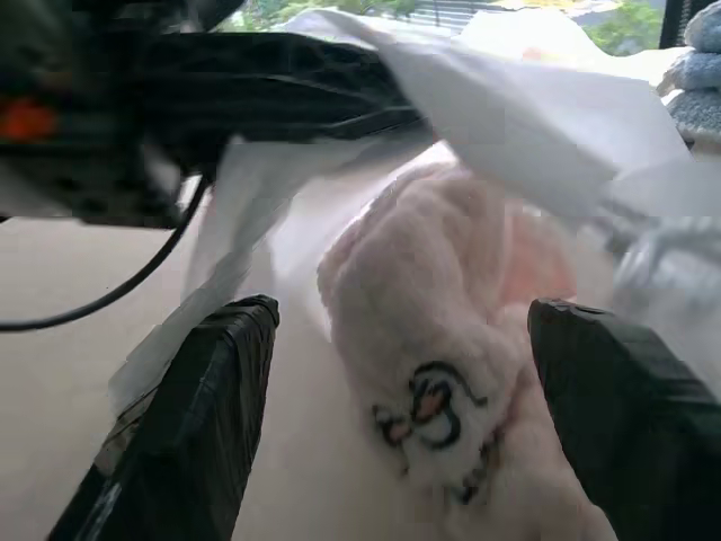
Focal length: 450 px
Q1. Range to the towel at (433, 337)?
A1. I'd say 12.0 cm.

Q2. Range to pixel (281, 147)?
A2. I'd say 9.5 cm.

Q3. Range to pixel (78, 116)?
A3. I'd say 8.4 cm.

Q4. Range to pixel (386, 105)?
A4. I'd say 9.4 cm.

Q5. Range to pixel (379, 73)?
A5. I'd say 9.4 cm.

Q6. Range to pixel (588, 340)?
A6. I'd say 7.5 cm.

